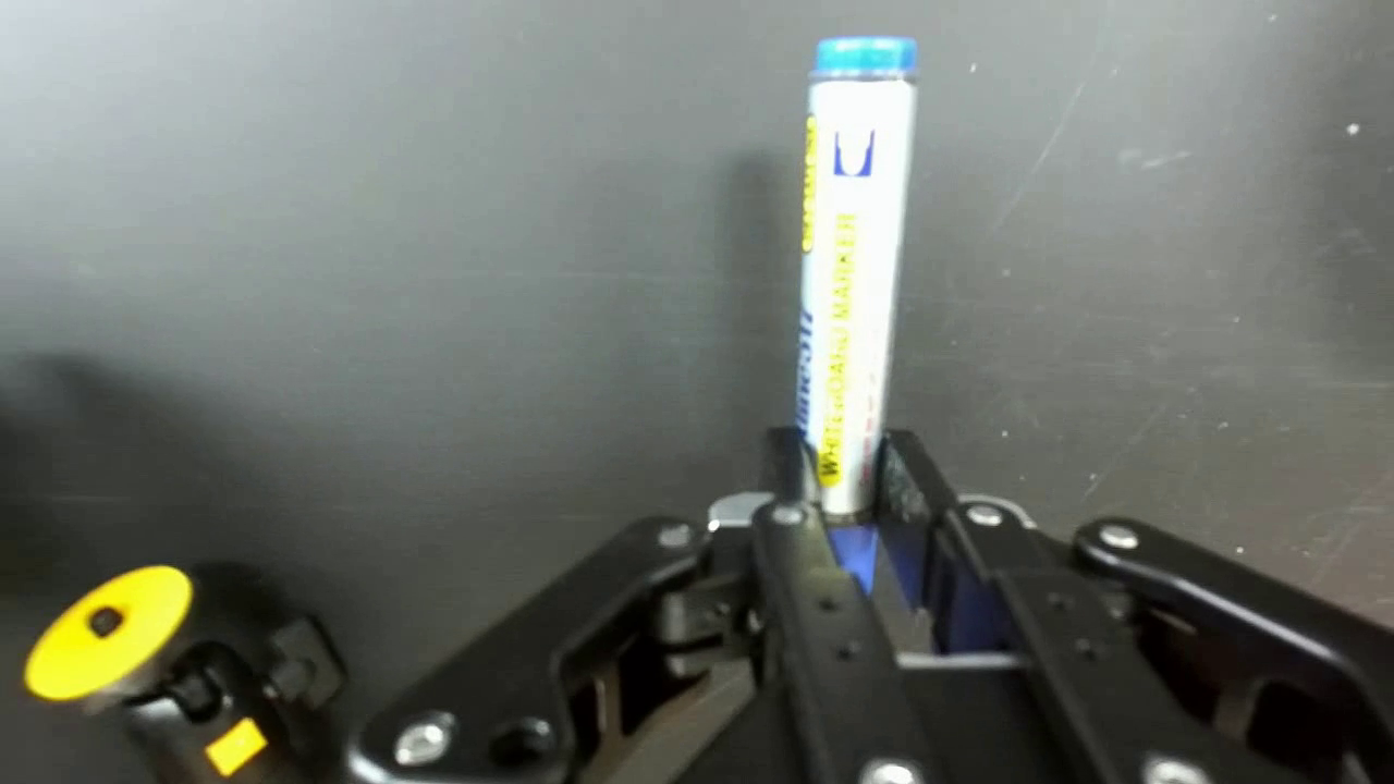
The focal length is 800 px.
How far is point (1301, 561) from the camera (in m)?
0.238
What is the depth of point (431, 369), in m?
0.203
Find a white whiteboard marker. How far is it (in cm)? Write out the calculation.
Pixel: (856, 272)
Opposite edges: (801, 274), (897, 280)
Size in the image = sqrt((897 - 801)**2 + (280 - 274)**2) = 96 px
Real size ~ 1.8 cm
Distance from the camera = focal length * real size / size in the image = 800 * 1.8 / 96 = 15.0 cm
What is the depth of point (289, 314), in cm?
19.7
